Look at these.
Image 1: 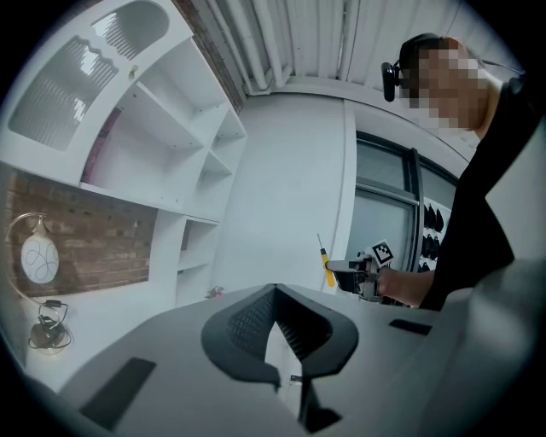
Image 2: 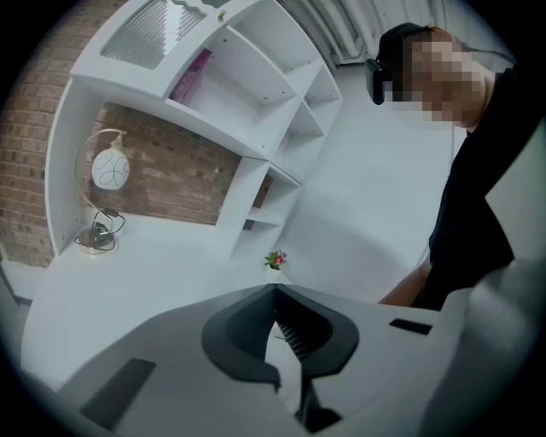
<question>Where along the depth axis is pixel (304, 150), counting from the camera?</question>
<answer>Around 716mm.</answer>
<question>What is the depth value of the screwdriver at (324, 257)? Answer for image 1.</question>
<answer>It's roughly 345mm from the lens.</answer>
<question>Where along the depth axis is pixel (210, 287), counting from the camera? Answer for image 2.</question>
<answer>Roughly 416mm.</answer>
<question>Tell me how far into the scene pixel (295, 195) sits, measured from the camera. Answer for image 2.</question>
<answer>About 729mm from the camera.</answer>
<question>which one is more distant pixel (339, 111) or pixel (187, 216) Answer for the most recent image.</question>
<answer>That's pixel (339, 111).</answer>
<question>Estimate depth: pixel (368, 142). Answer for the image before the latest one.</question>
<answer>The depth is 1262mm.</answer>
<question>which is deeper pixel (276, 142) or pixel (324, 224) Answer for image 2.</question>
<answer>That would be pixel (324, 224).</answer>
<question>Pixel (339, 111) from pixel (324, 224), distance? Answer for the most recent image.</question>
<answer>Somewhere around 934mm.</answer>
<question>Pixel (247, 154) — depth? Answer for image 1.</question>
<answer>That's 1043mm.</answer>
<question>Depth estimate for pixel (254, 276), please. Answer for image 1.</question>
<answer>About 877mm.</answer>
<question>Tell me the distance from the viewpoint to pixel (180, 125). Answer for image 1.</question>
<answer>It's roughly 368mm from the lens.</answer>
